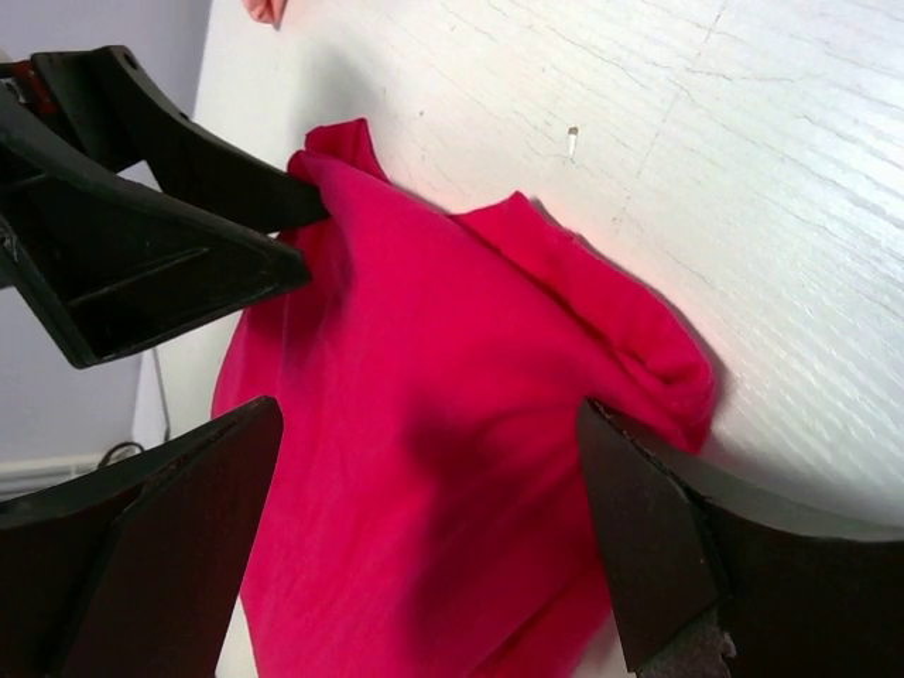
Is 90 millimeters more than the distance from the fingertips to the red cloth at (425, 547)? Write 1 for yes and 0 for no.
1
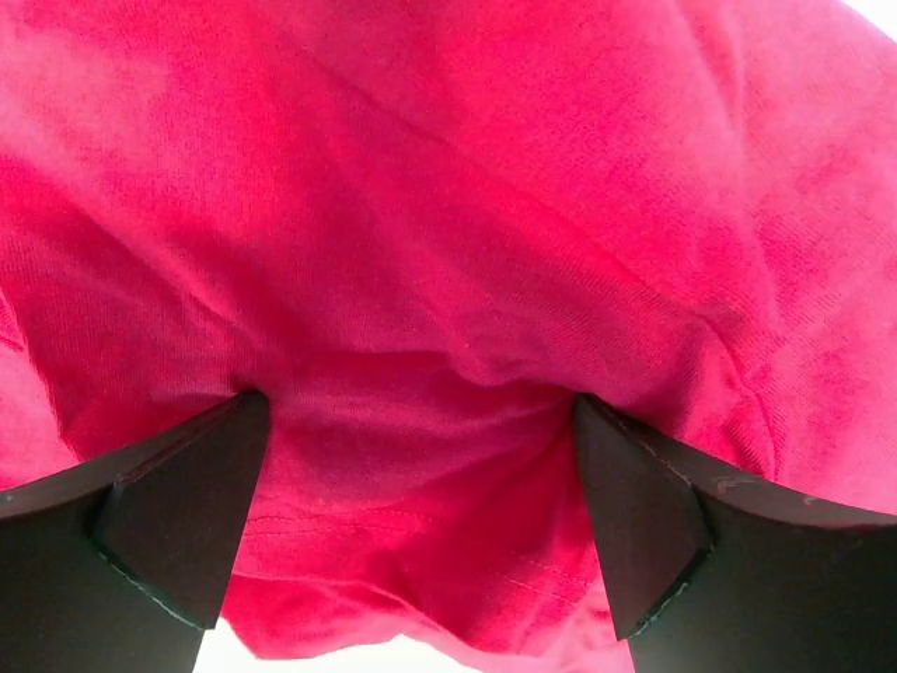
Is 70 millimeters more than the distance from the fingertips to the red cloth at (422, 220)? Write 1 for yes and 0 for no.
1
